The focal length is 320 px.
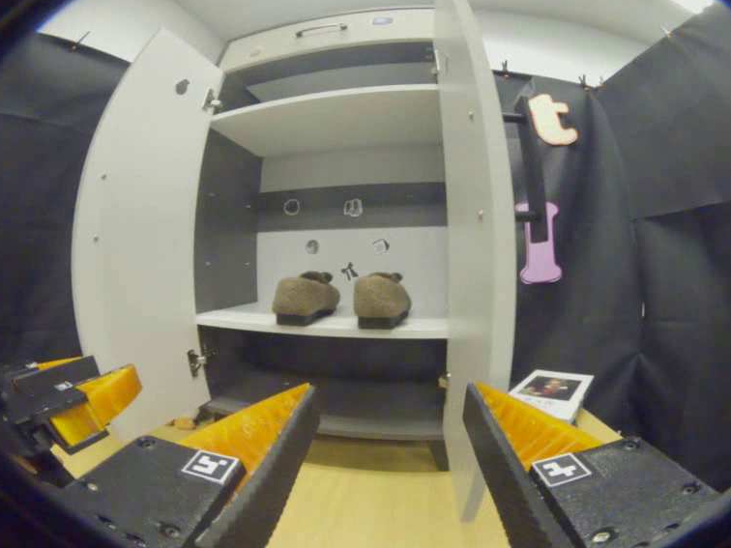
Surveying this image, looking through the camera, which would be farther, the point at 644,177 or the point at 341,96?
the point at 644,177

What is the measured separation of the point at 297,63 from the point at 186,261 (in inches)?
21.15

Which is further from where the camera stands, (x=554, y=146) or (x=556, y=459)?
(x=554, y=146)

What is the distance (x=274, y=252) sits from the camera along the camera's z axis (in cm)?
78.9

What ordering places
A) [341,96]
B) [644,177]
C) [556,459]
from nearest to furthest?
1. [556,459]
2. [341,96]
3. [644,177]

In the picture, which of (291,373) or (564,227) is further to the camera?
(564,227)

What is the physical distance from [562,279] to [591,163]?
1.646 ft

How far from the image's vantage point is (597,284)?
0.838 m

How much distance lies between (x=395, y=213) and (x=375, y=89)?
33.6 centimetres

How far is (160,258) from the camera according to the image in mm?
442

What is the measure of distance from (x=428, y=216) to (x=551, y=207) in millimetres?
499

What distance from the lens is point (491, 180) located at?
0.179m

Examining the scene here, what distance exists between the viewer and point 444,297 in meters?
0.700

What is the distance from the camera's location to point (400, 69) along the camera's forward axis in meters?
0.560

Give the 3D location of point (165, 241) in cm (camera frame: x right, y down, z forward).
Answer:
(-34.7, -6.2, 45.3)

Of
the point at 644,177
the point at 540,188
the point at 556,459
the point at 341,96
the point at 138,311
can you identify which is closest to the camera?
the point at 556,459

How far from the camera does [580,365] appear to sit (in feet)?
2.826

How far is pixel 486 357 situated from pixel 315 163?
28.48 inches

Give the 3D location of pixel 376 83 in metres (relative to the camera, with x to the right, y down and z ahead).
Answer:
(0.016, -0.526, 0.622)

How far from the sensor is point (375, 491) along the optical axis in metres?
0.394

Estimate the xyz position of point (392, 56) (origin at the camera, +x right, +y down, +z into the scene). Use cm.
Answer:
(4.5, -53.5, 51.3)

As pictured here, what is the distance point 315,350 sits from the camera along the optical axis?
73.5cm

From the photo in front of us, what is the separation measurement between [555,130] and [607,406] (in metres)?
1.215
